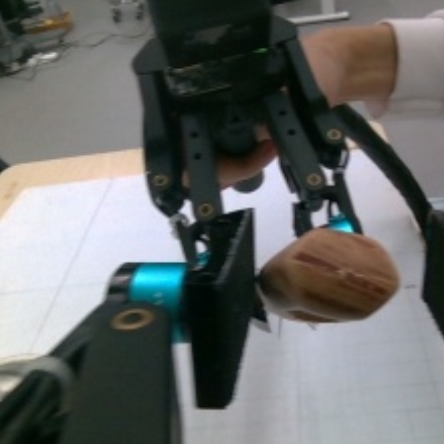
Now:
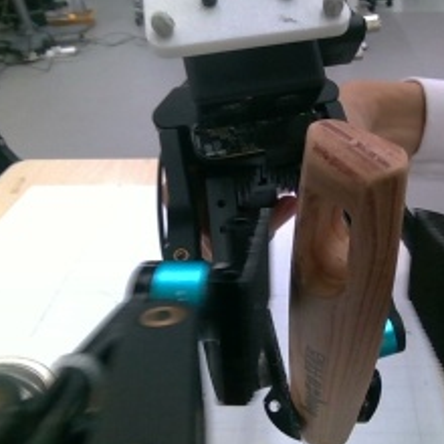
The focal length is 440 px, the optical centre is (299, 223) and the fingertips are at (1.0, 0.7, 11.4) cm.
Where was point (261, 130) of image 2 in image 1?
[227, 67]
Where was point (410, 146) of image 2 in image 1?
[386, 86]
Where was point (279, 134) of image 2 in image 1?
[243, 70]
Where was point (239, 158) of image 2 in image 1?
[209, 94]
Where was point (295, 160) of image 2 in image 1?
[261, 93]
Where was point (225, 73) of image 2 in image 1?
[183, 7]
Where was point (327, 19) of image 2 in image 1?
out of view
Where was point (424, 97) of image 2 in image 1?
[394, 36]
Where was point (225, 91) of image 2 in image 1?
[185, 25]
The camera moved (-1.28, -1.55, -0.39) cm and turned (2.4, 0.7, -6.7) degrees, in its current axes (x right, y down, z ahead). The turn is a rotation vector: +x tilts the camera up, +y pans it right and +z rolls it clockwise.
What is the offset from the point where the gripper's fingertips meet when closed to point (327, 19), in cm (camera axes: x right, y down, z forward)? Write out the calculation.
Match in image 1: out of view, so can't triangulate
Depth by eye ≈ 16.1 cm
Right of the camera = (x − centre x) × depth / focal length = (327 − 299) × 16.1 / 440 = 1.0 cm
Down from the camera = (y − centre y) × depth / focal length = (19 − 223) × 16.1 / 440 = -7.5 cm
From the fingertips = (right, down, depth) − fingertips = (1.0, -7.5, 16.1) − (1.0, 0.7, 11.4) = (0.0, -8.2, 4.7) cm
Would closing now pinch that exact spot? no
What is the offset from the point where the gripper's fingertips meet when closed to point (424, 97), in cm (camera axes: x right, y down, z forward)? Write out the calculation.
Match in image 1: (394, 36)
Lens distortion: small
Without the rotation = (394, 36) rotated by (-2.4, -0.7, 6.7) degrees = (407, 70)
Parallax in y = 70 − 97 = -27 px
Pixels from centre = 70 − 223 = -153 px
Depth = (focal length × move down − pixels from centre × move ahead) / parallax = (440 × (-1.55) − (-153) × (-0.39)) / (-27) = (-682 − 59.67) / (-27) = -741.67 / (-27) = 27.5 cm
Right of the camera = (x − centre x) × depth / focal length = (424 − 299) × 27.5 / 440 = 7.8 cm
Down from the camera = (y − centre y) × depth / focal length = (97 − 223) × 27.5 / 440 = -7.9 cm
From the fingertips = (right, down, depth) − fingertips = (7.8, -7.9, 27.5) − (1.0, 0.7, 11.4) = (6.8, -8.6, 16.1) cm
Would closing now pinch that exact spot? no
